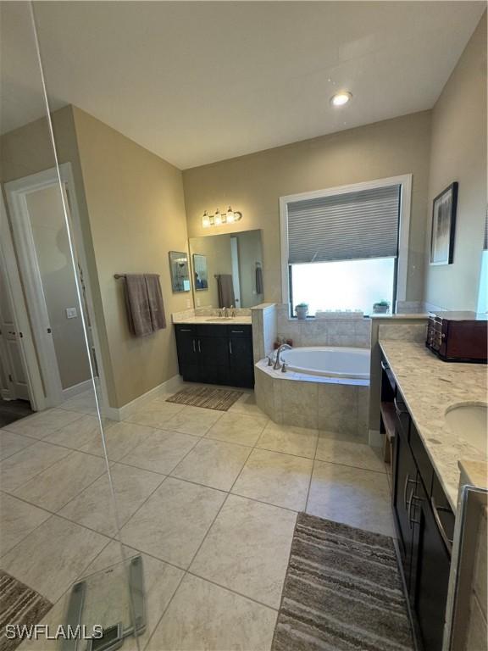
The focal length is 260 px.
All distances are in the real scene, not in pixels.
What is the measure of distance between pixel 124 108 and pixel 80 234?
1.19 metres

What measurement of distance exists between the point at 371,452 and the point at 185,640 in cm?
162

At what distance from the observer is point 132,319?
2746 mm

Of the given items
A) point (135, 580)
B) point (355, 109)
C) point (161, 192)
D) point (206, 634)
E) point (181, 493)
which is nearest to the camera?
point (206, 634)

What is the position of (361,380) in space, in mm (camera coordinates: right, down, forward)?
(1045, 487, 2283)

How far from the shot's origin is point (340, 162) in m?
2.89

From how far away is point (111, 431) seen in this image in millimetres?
2506

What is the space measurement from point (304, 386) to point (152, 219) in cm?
258

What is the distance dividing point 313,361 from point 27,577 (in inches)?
110

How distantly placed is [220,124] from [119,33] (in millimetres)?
1145

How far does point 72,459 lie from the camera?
7.06ft

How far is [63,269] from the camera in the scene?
10.3 feet

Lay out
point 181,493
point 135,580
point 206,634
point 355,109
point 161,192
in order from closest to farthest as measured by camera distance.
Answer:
point 206,634 → point 135,580 → point 181,493 → point 355,109 → point 161,192

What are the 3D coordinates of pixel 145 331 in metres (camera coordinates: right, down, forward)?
(-1.10, 0.07, 2.85)

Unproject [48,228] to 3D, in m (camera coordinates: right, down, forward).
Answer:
(-2.22, -1.10, 2.92)

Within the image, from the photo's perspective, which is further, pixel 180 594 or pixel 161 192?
pixel 161 192

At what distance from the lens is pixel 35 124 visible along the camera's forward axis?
2.36m

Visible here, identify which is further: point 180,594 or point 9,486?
point 9,486

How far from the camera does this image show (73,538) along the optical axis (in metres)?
1.47

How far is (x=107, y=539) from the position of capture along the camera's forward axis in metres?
1.45

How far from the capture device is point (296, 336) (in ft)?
11.0

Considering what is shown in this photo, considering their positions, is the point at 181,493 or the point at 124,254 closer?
the point at 181,493

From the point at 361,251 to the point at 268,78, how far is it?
189 centimetres
